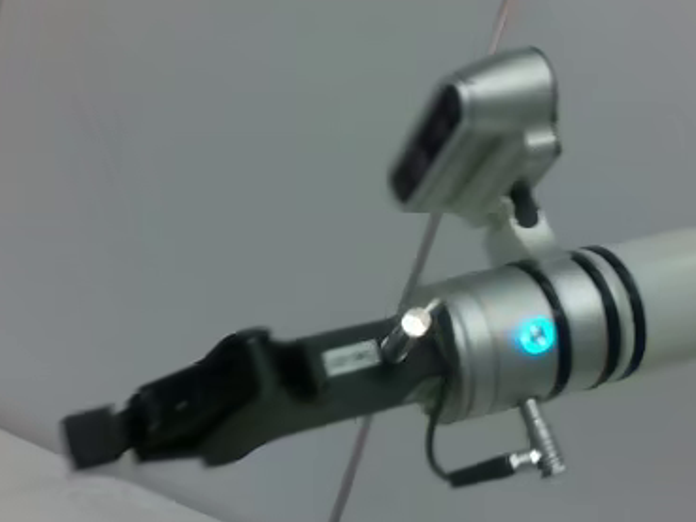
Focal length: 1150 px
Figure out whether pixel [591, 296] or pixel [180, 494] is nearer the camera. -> pixel [591, 296]
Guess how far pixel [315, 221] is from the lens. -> 32.3 inches
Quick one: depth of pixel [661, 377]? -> 29.6 inches
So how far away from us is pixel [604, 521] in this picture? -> 29.8 inches
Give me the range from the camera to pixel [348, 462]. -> 31.7 inches
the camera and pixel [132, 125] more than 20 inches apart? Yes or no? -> yes
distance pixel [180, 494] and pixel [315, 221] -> 8.9 inches
